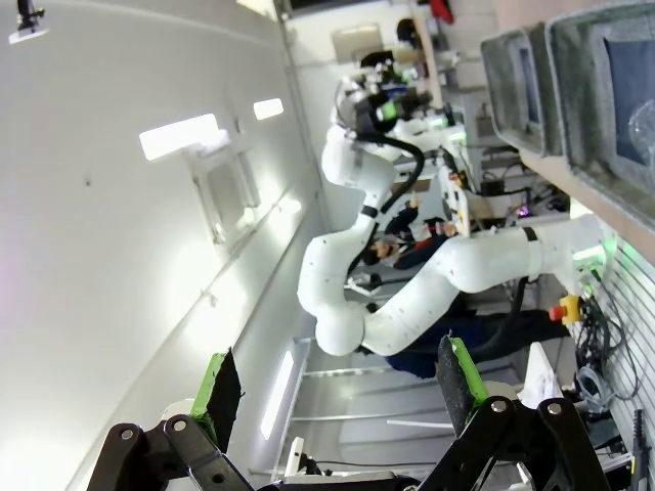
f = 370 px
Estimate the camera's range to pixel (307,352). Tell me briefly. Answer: Relative to the camera, pixel (307,352) sits at a depth of 4.0 m.
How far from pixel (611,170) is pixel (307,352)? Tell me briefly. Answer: The distance from pixel (307,352) to pixel (611,170) is 3.8 m.
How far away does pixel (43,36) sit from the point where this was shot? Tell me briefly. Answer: Looking through the camera, pixel (43,36) is about 1.3 m away.
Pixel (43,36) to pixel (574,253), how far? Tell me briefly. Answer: Straight-line distance, pixel (43,36) to pixel (574,253): 2.4 m.
